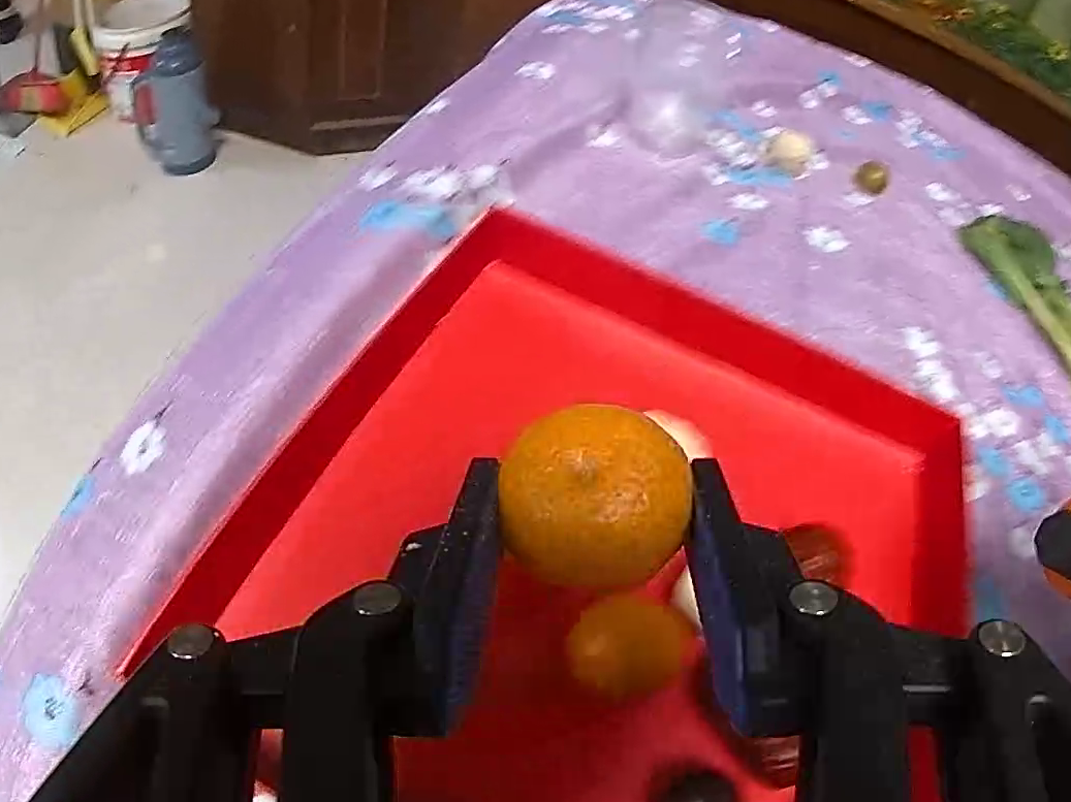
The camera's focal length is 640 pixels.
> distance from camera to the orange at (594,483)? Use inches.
4.0
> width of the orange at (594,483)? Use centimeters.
3.3
